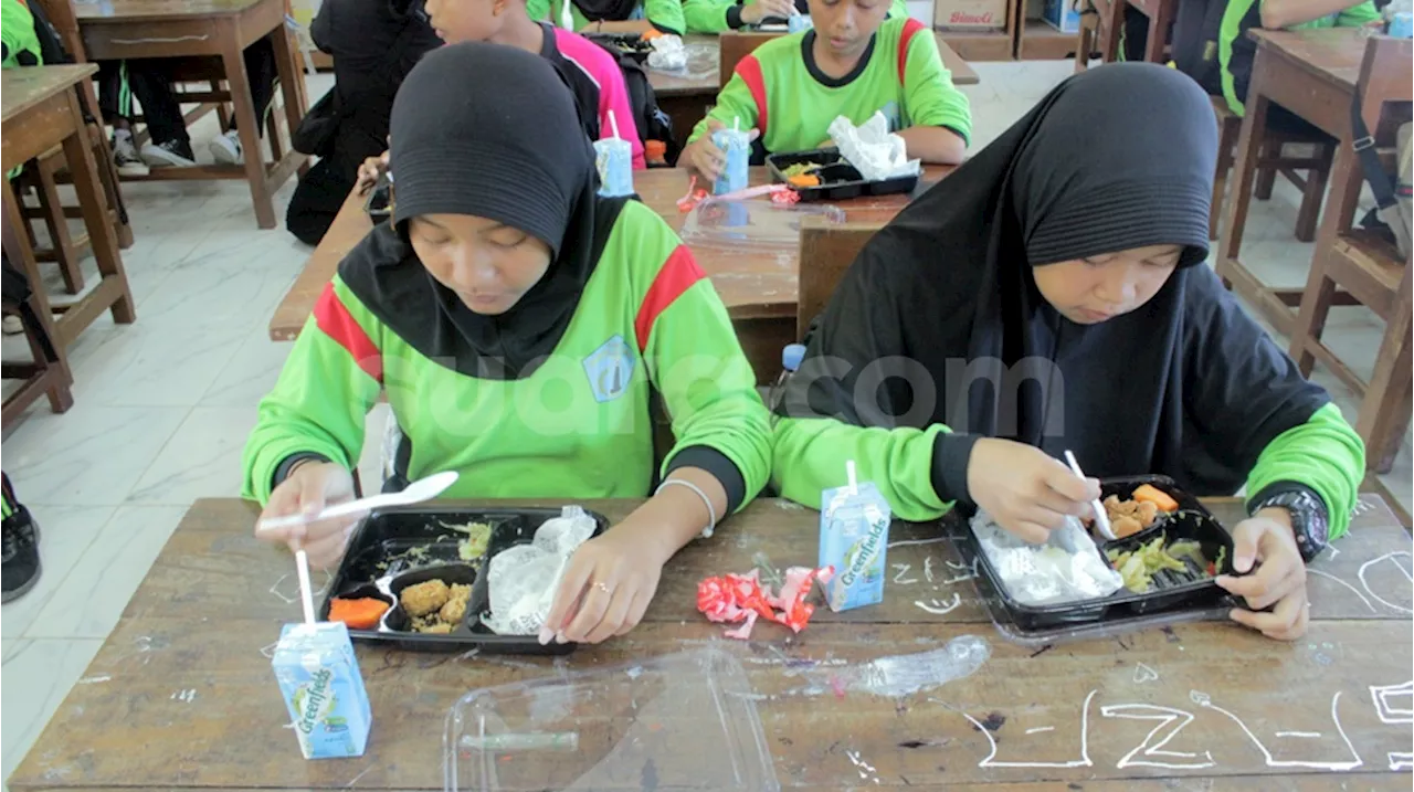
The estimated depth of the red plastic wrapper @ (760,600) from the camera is 98.4 centimeters.
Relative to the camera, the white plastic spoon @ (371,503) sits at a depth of 102.3 centimeters.
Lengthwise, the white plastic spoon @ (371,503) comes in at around 15.7 centimeters.
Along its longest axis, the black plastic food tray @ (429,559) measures 20.7 centimeters.
